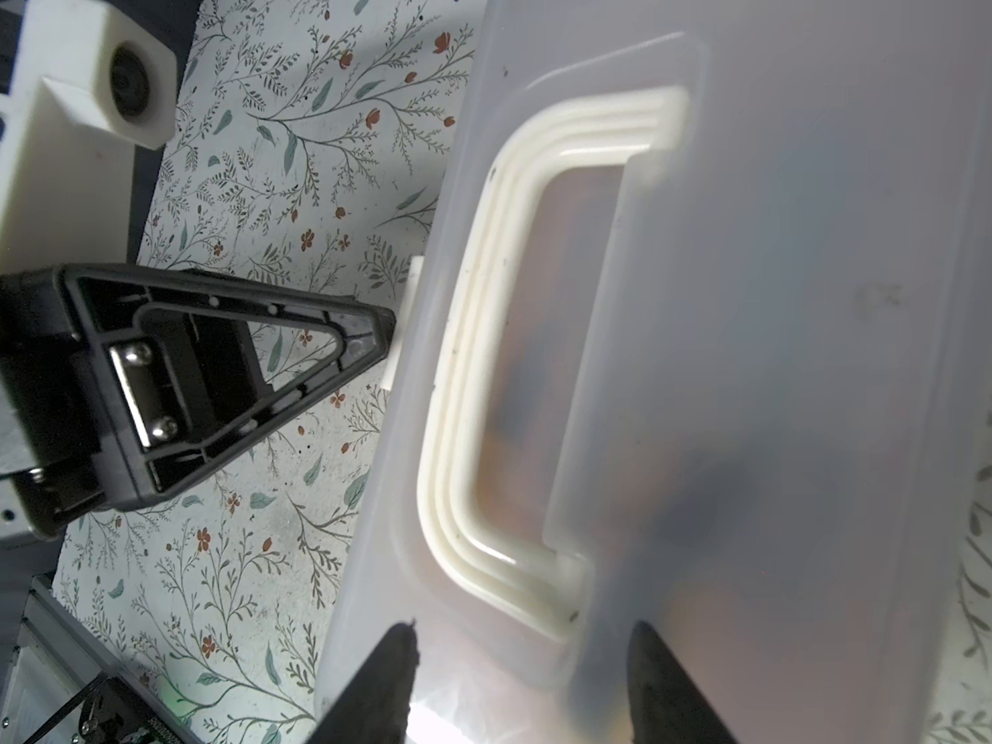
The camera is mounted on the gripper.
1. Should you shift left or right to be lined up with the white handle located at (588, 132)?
right
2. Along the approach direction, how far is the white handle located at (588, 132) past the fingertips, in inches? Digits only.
2.6
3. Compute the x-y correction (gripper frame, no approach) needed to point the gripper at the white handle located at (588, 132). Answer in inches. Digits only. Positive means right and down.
(0.7, -3.6)
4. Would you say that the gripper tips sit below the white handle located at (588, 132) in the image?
yes
